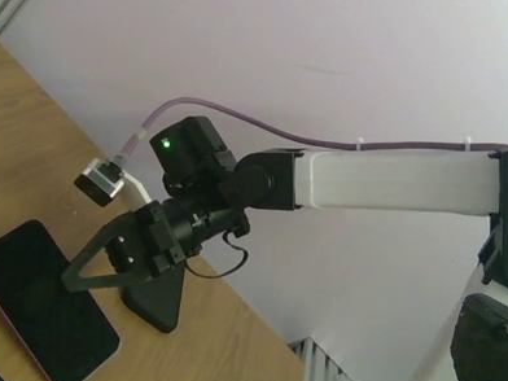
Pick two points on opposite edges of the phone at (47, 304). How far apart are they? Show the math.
Actual size ~ 14.3 cm
Endpoints: (1, 237), (93, 372)
Apparent size = sqrt((93 - 1)**2 + (372 - 237)**2) = 163 px
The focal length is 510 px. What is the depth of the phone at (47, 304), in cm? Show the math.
Distance = focal length * actual size / apparent size = 510 * 14.3 / 163 = 44.7 cm
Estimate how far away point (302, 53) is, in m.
0.73
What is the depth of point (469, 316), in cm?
8.8
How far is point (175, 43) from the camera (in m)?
0.77
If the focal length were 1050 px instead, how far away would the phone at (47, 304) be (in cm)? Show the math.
Distance = focal length * actual size / apparent size = 1050 * 14.3 / 163 = 92.1 cm
